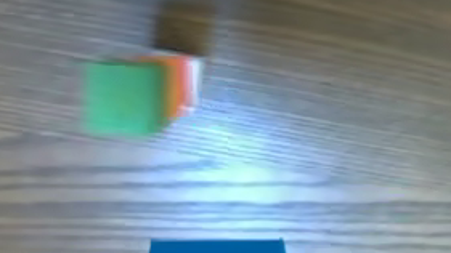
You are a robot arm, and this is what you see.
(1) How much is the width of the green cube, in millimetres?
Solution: about 29 mm
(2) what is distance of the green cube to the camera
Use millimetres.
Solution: about 194 mm
